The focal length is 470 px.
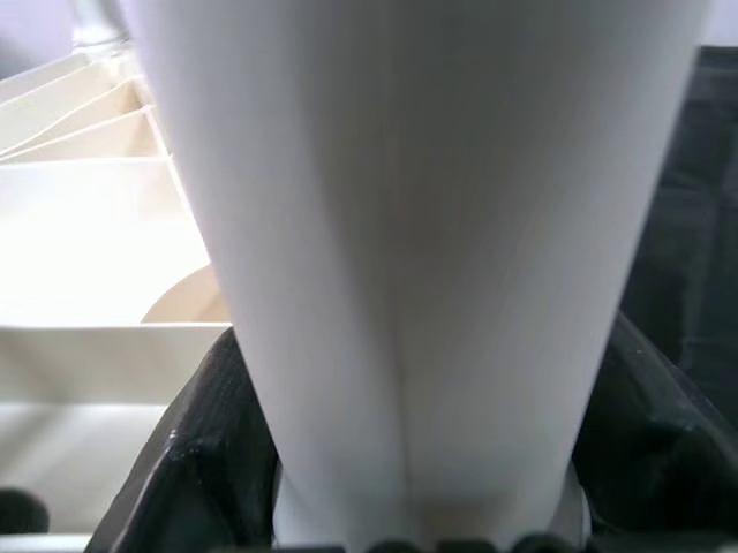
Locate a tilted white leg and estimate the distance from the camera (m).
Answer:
[416,232], 0.042 m

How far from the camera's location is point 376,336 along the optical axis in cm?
4.9

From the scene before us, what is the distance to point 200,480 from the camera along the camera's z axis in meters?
0.056

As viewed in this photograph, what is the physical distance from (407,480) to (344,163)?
37 mm

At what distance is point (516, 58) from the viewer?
0.115 ft

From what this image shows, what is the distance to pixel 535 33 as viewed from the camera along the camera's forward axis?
0.034 meters

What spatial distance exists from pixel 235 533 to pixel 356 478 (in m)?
0.019

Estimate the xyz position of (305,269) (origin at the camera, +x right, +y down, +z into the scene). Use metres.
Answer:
(-0.007, 0.000, 0.048)

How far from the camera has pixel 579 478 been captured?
65 millimetres

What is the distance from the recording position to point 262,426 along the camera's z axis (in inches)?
2.49

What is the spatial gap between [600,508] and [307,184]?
5.8 centimetres

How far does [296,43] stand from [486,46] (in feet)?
0.048

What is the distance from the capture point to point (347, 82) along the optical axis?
0.037 m

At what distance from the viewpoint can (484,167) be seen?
39 mm

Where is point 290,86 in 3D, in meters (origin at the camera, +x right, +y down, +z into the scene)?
(-0.006, -0.015, 0.038)

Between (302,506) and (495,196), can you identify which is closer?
(495,196)

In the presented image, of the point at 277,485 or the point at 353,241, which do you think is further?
the point at 277,485
